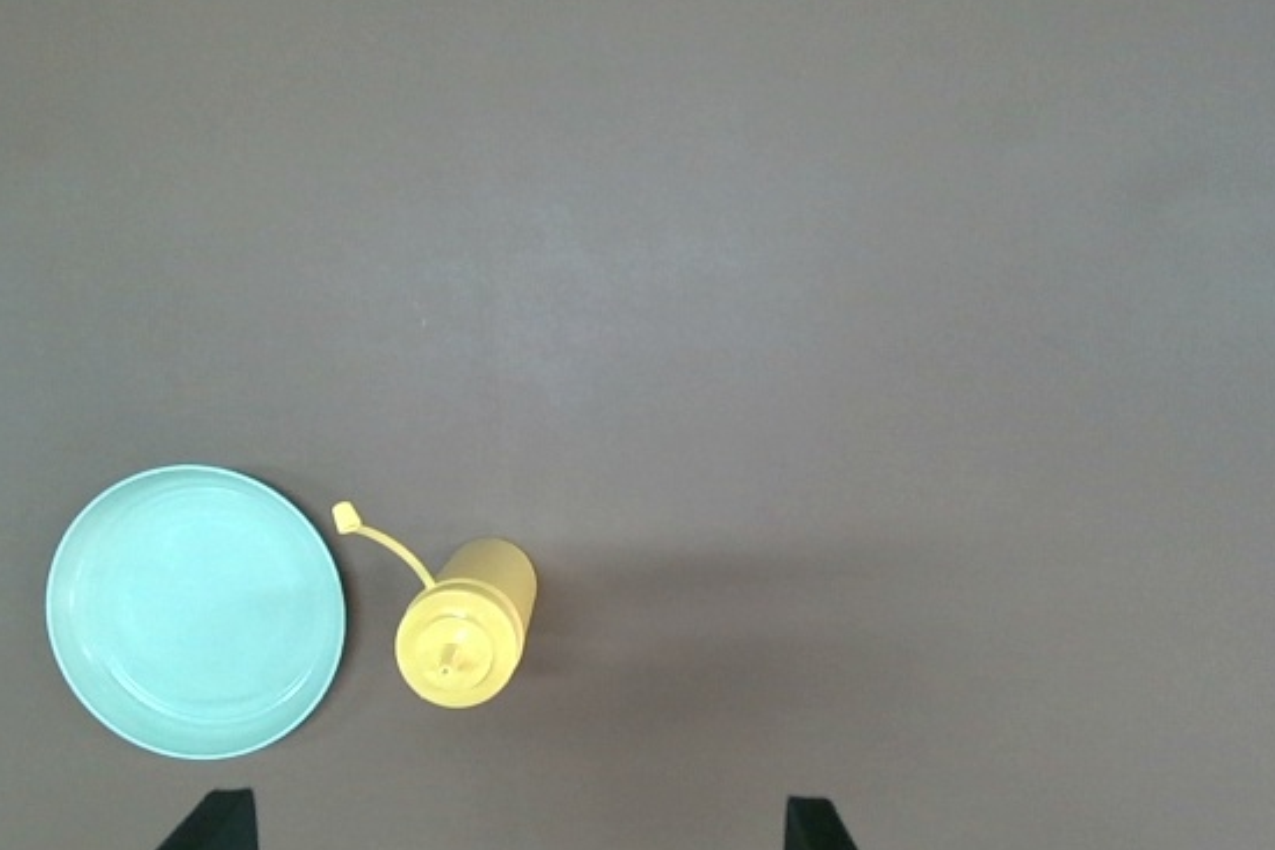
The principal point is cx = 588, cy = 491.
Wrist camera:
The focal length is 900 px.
1. x, y, z in m of the yellow squeeze bottle relative to the camera (x right, y down, z forward)?
(-0.063, 0.072, 0.443)
